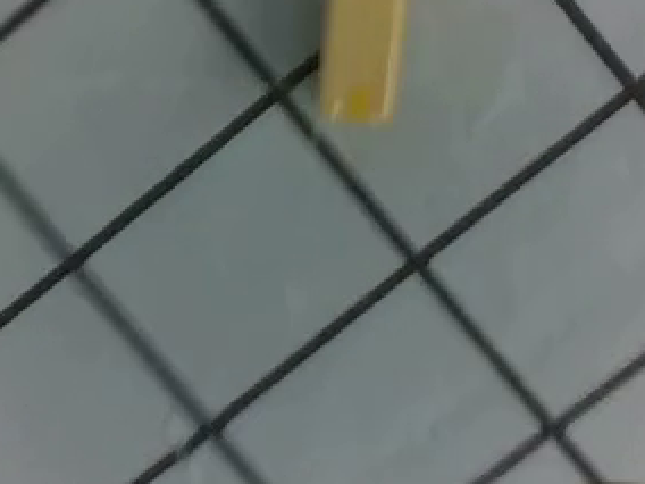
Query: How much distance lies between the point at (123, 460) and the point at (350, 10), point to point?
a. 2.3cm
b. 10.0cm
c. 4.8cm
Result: b
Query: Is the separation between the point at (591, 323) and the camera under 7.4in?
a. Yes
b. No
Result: b
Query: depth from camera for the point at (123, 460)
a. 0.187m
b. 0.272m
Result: b
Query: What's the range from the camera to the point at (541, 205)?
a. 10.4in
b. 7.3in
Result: a
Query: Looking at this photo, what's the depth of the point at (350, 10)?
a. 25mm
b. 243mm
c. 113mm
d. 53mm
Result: b
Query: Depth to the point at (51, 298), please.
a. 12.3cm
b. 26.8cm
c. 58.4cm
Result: b
